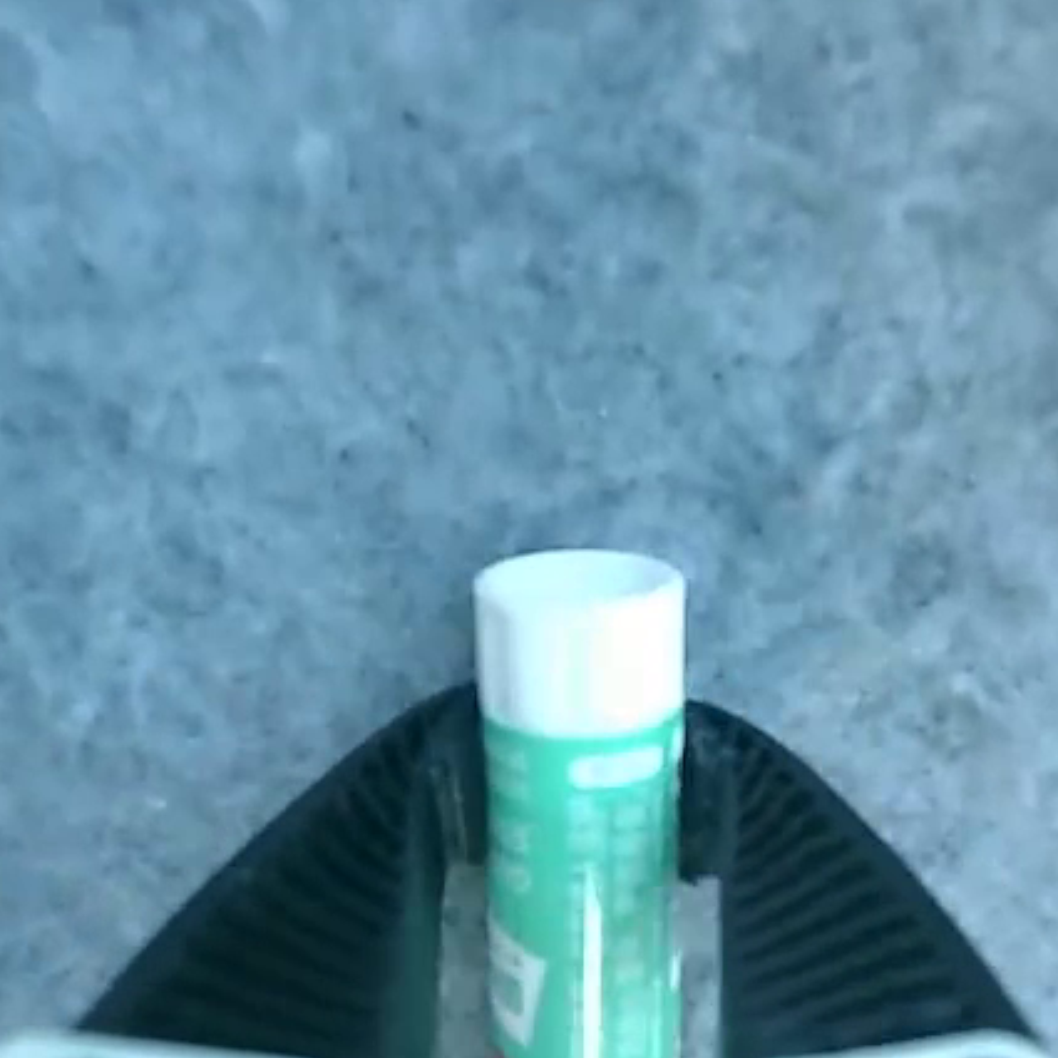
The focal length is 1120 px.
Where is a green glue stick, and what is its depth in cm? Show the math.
Position in the image: (582, 659)
Edge pixels: (490, 828), (676, 828)
Apparent size = 676 - 490 = 186 px
True size ≈ 1.8 cm
Depth = focal length · true size / apparent size = 1120 · 1.8 / 186 = 10.8 cm
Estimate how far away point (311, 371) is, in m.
0.115
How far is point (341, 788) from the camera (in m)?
0.103
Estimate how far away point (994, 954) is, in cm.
12.9
